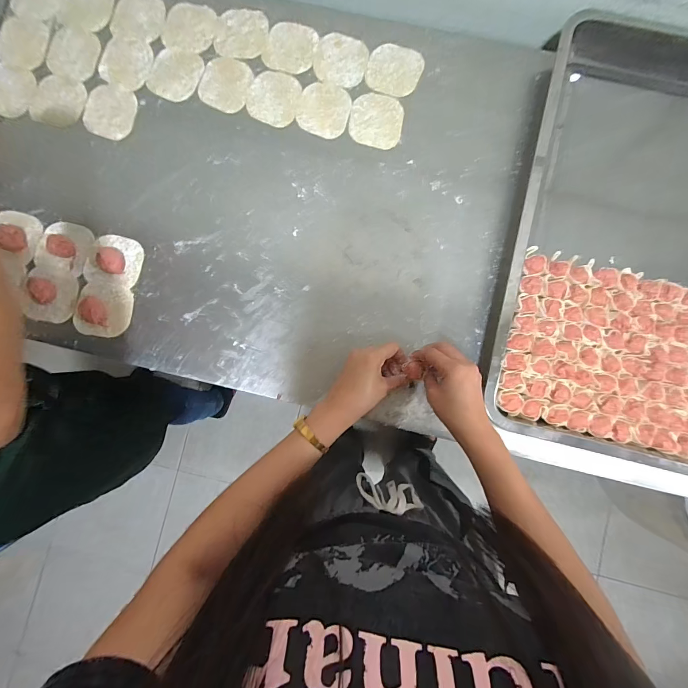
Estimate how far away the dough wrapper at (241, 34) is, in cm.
51.7
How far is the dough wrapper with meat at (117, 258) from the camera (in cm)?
49.0
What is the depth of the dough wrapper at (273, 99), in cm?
51.0
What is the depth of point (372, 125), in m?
0.501
